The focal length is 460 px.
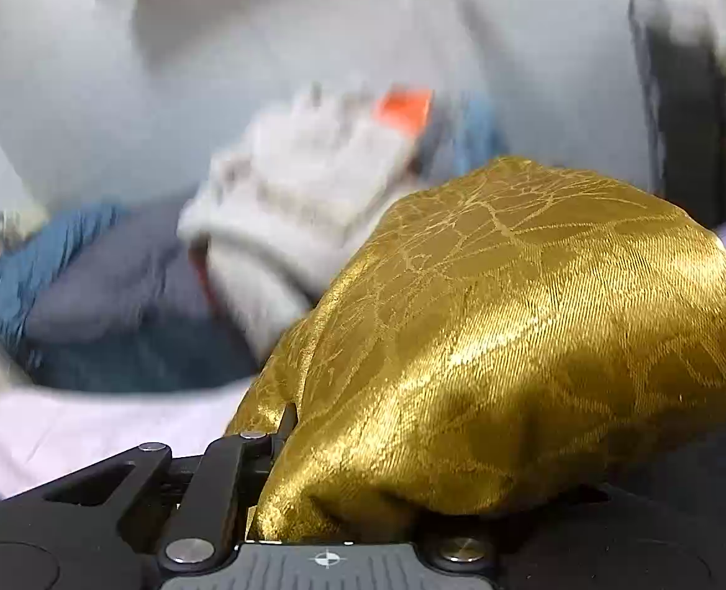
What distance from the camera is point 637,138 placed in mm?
1033

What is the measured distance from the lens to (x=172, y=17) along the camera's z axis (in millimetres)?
1184

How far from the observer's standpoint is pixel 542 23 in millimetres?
938

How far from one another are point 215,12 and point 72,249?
1.083m

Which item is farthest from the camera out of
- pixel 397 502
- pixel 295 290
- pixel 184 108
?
pixel 184 108

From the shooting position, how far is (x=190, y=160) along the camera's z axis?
155.6cm

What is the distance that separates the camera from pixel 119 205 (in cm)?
181.8

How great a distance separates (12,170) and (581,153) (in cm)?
260.1

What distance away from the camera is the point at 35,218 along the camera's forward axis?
194.5 cm

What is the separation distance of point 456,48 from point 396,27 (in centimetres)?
16.4

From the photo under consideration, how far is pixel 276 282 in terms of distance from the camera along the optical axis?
703mm

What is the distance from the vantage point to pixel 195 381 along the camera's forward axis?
3.343 feet

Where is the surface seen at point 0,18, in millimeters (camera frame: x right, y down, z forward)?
(-1552, -1240, 1290)

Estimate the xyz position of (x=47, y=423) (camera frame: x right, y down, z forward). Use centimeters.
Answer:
(-53.0, 21.9, 63.3)

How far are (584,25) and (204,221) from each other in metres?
0.992

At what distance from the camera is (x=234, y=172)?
93.4 centimetres

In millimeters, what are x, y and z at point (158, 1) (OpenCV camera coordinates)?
(-622, -936, 1150)

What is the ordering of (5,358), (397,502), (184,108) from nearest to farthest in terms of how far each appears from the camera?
(397,502) → (5,358) → (184,108)

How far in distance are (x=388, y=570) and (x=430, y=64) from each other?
1.243 meters

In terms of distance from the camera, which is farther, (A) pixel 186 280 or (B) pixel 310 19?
(B) pixel 310 19

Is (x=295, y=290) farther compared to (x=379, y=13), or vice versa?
(x=379, y=13)

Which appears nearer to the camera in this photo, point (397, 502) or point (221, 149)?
point (397, 502)

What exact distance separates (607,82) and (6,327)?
6.347 feet
